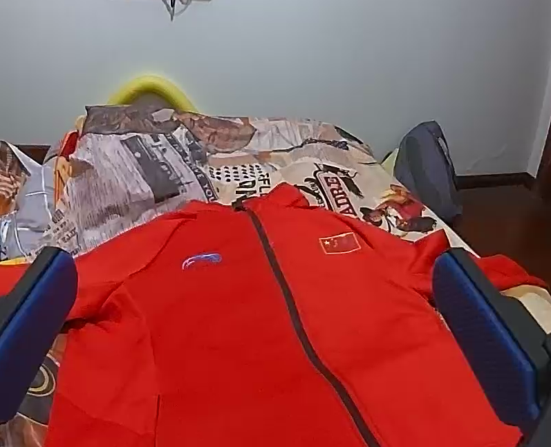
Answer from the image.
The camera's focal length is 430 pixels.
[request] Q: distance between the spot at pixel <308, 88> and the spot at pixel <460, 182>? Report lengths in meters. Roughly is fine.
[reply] 1.0m.
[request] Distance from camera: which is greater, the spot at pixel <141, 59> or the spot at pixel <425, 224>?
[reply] The spot at pixel <141, 59>.
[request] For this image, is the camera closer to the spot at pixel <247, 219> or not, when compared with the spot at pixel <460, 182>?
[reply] Yes.
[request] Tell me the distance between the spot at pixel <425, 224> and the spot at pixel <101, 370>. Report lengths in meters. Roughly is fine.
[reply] 0.7m.
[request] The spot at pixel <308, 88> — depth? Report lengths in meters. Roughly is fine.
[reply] 1.7m.
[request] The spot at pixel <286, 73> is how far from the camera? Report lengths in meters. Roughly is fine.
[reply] 1.7m.
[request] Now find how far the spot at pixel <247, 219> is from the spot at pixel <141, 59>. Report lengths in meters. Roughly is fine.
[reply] 1.1m.
